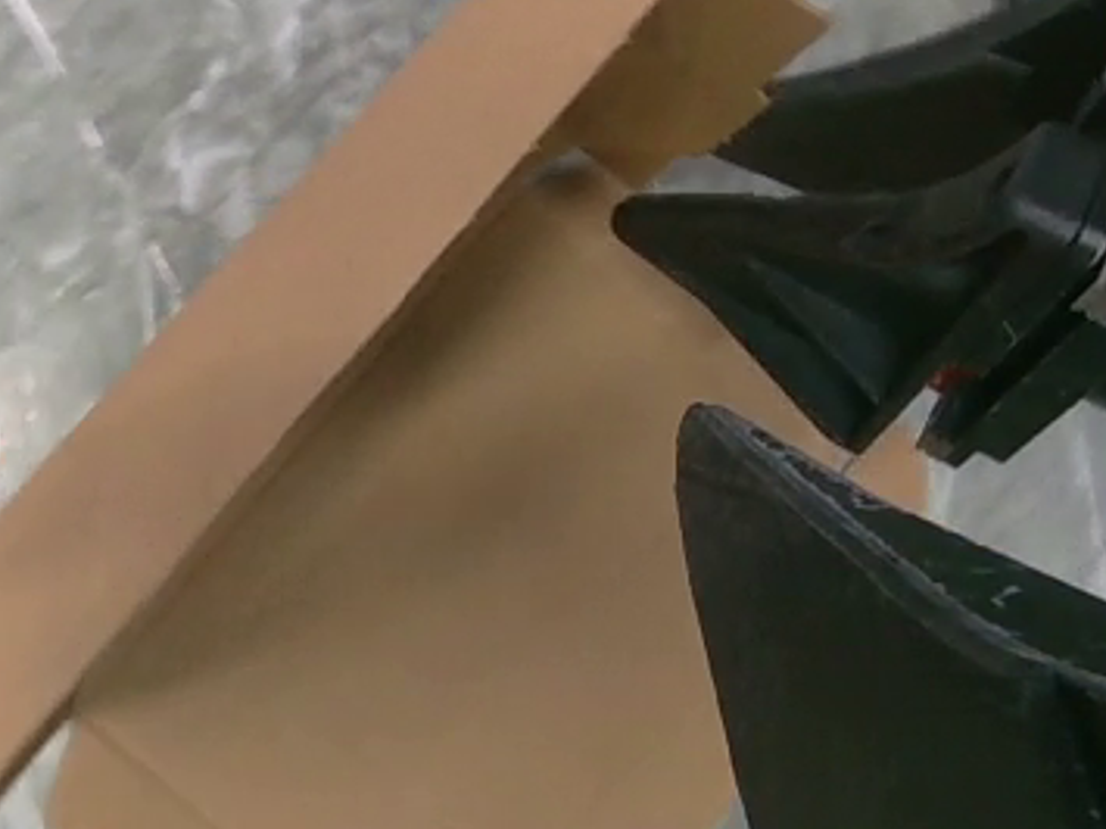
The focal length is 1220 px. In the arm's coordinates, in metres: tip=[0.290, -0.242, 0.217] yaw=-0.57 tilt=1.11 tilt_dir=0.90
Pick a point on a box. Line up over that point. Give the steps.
Box: at (341, 581)
Going straight down, the gripper lands at: (276, 457)
Gap right in the picture ≈ 0.034 m
Gap up in the picture ≈ -0.023 m
Picture right, in the arm's axes = (cos(yaw), sin(yaw)) = (cos(-0.57), sin(-0.57)) = (0.842, -0.540)
Picture up, in the arm's axes = (-sin(yaw), cos(yaw)) = (0.540, 0.842)
Move = gap right × picture right + gap up × picture up = 0.034 × (0.842, -0.540) + (-0.023) × (0.540, 0.842) = (0.016, -0.038) m
New position = tip + move = (0.290, -0.242) + (0.016, -0.038) = (0.306, -0.280) m
Distance to move = √(0.016² + (-0.038)²) = 0.041 m
Already lined up (within 0.02 m)? 0.041 ≥ 0.02, so no
